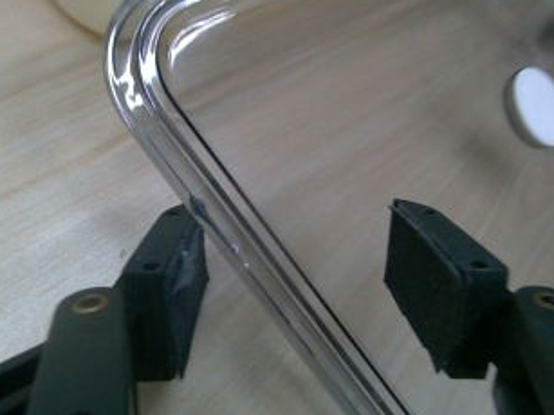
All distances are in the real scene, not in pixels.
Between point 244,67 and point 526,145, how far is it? 165 millimeters
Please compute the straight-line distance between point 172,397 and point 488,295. 76 millimeters
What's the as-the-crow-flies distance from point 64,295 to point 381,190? 118 millimeters
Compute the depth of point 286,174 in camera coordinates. 143 millimeters
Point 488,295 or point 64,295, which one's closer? point 488,295
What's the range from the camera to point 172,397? 97 millimeters
